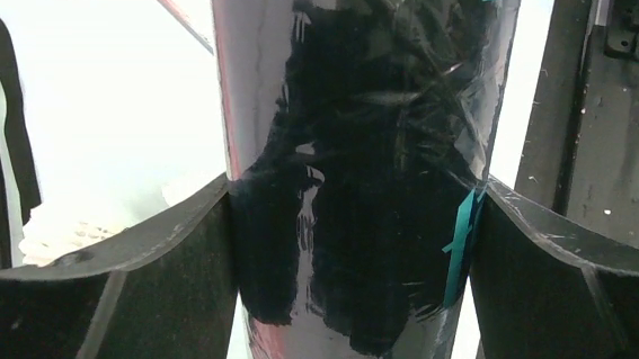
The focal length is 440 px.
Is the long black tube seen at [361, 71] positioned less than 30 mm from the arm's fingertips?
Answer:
no
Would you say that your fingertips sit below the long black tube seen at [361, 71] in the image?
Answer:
yes
